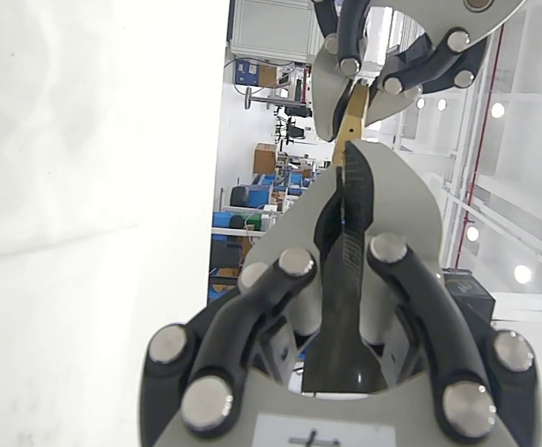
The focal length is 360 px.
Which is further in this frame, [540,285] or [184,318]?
[540,285]

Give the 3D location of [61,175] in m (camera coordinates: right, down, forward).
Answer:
(-0.122, -0.029, 0.220)

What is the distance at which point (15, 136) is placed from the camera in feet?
0.590

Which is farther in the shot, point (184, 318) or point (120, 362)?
point (184, 318)

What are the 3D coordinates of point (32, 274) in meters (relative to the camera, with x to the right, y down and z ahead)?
(-0.130, 0.027, 0.214)

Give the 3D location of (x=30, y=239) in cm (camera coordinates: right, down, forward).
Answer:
(-12.8, 0.8, 20.7)

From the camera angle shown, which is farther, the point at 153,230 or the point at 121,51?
the point at 153,230

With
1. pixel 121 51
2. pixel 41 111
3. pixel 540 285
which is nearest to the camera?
pixel 41 111

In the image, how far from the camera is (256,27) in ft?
10.071

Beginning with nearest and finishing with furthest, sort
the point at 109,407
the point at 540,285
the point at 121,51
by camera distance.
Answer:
the point at 121,51, the point at 109,407, the point at 540,285

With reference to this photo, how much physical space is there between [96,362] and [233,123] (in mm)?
4242

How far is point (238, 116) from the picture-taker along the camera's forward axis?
451.5 centimetres

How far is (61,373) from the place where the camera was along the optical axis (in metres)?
0.258

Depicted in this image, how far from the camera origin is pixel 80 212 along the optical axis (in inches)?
9.72

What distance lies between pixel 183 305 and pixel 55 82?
0.369m

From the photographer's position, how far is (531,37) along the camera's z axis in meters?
4.776

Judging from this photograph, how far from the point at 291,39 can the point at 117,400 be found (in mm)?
3300

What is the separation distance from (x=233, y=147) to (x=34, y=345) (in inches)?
175.73

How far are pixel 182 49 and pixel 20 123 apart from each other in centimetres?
22.4

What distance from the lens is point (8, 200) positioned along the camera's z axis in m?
0.186

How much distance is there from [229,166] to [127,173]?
4.242 meters

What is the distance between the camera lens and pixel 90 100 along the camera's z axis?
0.756 feet

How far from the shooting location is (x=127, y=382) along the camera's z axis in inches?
14.44
